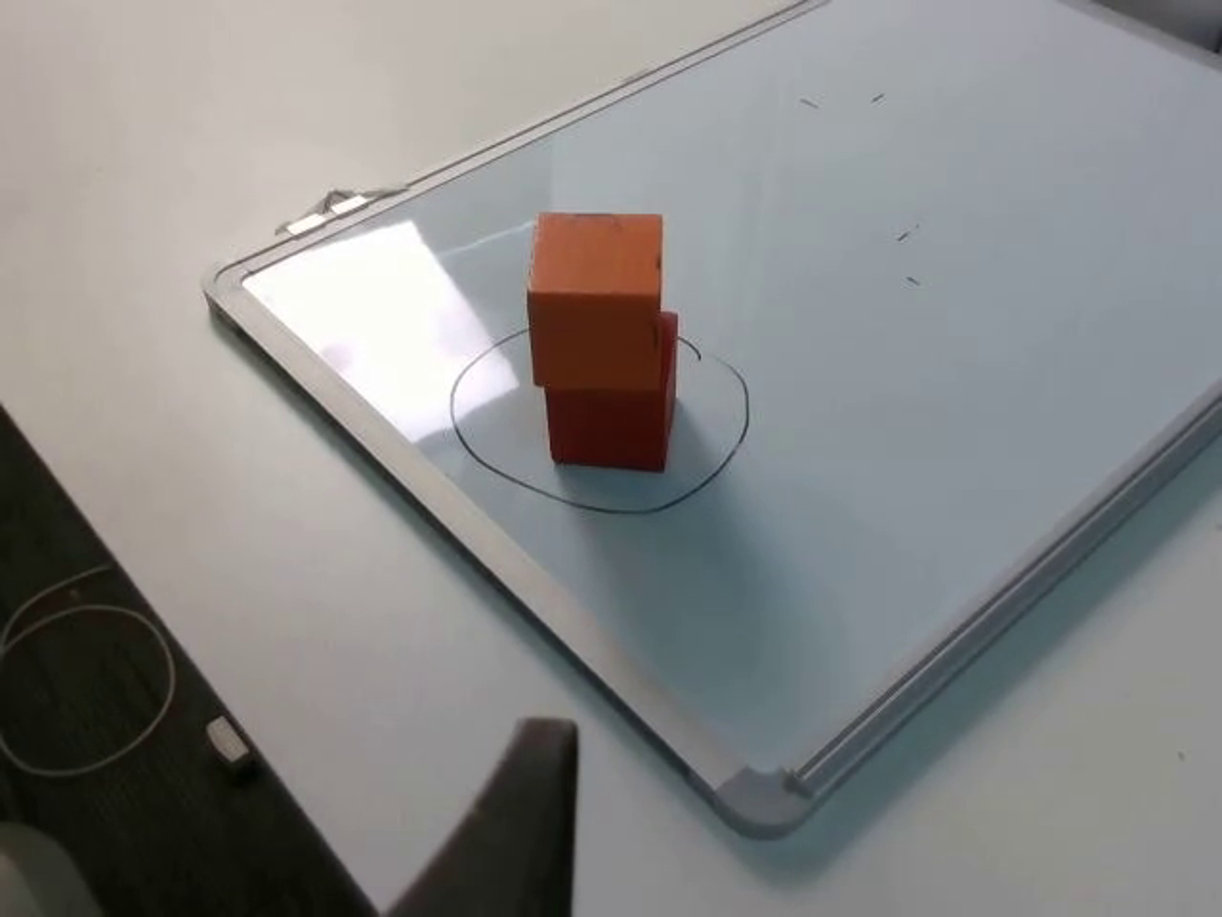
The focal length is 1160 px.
Estimate the camera's range to the orange cube at pixel (598,298). 43.1 centimetres
Width across the orange cube at pixel (598,298), please. 4.9 centimetres
Guess how far the red-orange cube at pixel (613,421) is from the lens. 48.2 centimetres
